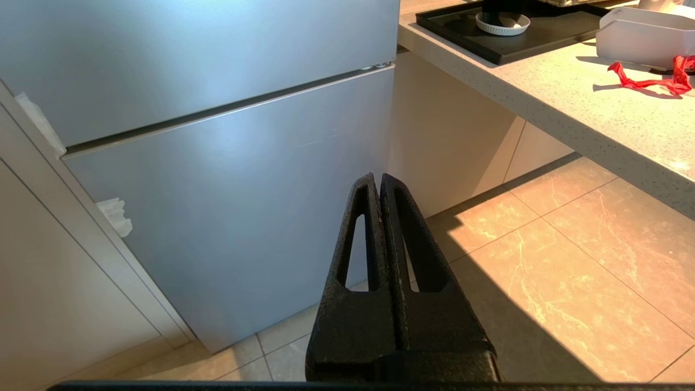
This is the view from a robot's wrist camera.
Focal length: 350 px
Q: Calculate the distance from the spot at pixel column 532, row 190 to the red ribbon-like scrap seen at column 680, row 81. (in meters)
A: around 1.101 m
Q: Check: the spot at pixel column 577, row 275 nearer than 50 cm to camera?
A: no
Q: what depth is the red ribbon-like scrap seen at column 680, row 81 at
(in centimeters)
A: around 52.6 cm
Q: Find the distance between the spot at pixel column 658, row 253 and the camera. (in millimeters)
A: around 1333 mm
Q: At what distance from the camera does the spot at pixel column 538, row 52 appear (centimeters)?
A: around 62.5 cm
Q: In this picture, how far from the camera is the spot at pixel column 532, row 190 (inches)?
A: around 61.7 in
